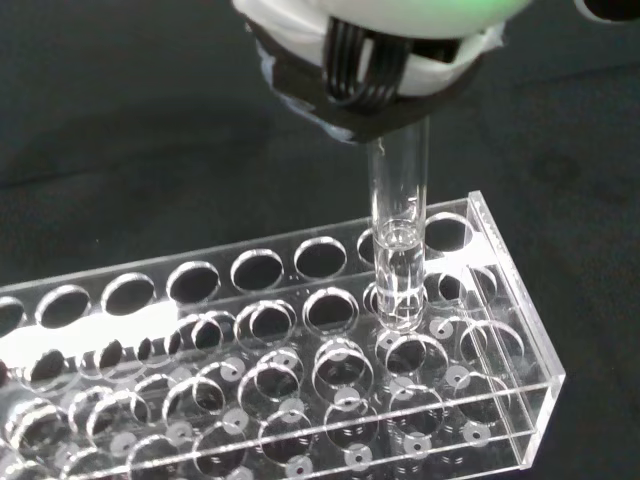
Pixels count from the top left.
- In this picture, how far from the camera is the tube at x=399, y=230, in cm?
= 18.5
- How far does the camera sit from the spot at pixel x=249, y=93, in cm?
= 41.9
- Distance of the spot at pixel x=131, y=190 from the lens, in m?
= 0.366
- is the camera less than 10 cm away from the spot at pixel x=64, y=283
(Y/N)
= N
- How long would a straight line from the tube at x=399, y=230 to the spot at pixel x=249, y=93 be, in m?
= 0.264
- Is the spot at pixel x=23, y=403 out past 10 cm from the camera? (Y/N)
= Y
